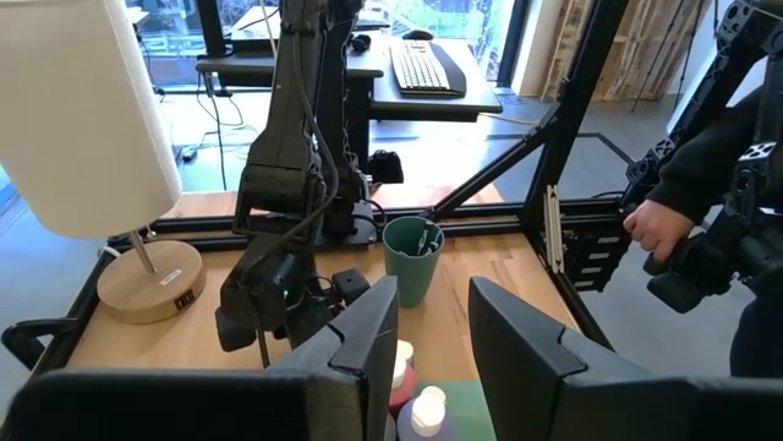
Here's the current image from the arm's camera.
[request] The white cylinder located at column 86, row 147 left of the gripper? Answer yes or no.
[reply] yes
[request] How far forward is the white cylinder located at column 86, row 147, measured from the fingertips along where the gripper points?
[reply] approx. 29.2 centimeters
